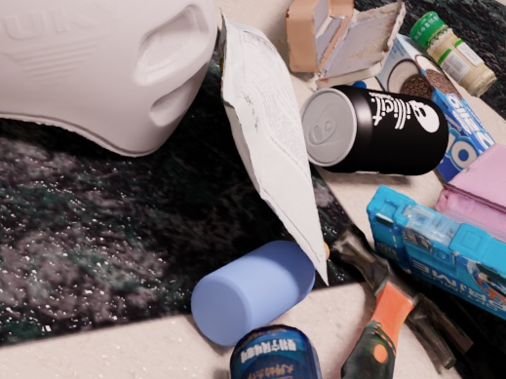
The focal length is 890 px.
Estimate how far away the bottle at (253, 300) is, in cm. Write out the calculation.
Opposite edges: (196, 327), (310, 258)
Physical size ≈ 9.2 cm
Size in pixels = √((310 − 196)² + (327 − 258)²) = 133 px
Distance from the camera = focal length × physical size / size in pixels = 890 × 9.2 / 133 = 61.6 cm
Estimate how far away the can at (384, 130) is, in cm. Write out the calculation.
Opposite edges: (301, 125), (449, 134)
Physical size ≈ 14.0 cm
Size in pixels = √((449 − 301)² + (134 − 125)²) = 148 px
Distance from the camera = focal length × physical size / size in pixels = 890 × 14.0 / 148 = 84.2 cm
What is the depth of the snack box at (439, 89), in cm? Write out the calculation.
Opposite edges: (391, 45), (475, 160)
Physical size ≈ 16.0 cm
Size in pixels = √((475 − 391)² + (160 − 45)²) = 142 px
Distance from the camera = focal length × physical size / size in pixels = 890 × 16.0 / 142 = 100.3 cm
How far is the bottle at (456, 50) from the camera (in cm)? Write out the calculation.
Opposite edges: (417, 19), (487, 90)
Physical size ≈ 11.4 cm
Size in pixels = √((487 − 417)² + (90 − 19)²) = 100 px
Distance from the camera = focal length × physical size / size in pixels = 890 × 11.4 / 100 = 101.5 cm
